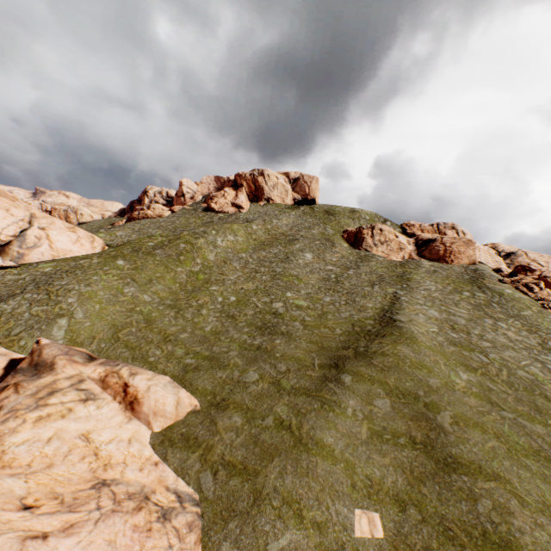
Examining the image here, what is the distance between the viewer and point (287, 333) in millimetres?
25828

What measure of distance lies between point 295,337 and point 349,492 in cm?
1389

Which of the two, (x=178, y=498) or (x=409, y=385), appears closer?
(x=178, y=498)

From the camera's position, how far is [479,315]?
2939 cm

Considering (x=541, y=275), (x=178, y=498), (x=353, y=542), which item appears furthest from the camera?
(x=541, y=275)

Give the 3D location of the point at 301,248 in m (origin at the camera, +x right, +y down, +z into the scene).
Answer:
(4.85, -5.01, 50.88)

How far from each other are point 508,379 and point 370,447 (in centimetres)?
1333

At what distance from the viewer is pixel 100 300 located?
26.7m

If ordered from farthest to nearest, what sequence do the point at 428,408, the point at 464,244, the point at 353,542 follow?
the point at 464,244 → the point at 428,408 → the point at 353,542

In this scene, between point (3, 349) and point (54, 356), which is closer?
point (54, 356)

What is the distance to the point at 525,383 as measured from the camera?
1955 cm

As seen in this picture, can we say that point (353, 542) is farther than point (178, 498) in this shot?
No

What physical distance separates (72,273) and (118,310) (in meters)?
8.15

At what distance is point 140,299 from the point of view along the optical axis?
2952 centimetres

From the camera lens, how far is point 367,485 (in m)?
12.2

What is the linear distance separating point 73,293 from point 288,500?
1018 inches

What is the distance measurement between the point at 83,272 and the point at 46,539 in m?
28.8

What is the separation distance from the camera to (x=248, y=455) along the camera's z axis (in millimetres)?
13195

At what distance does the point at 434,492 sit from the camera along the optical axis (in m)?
11.9

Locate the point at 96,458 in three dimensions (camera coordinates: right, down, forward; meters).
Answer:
(-7.41, 7.58, 11.42)

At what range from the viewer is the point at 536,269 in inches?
1656

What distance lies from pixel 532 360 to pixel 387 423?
16.7 metres

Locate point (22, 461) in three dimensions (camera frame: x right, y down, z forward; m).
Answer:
(-9.11, 6.69, 9.93)
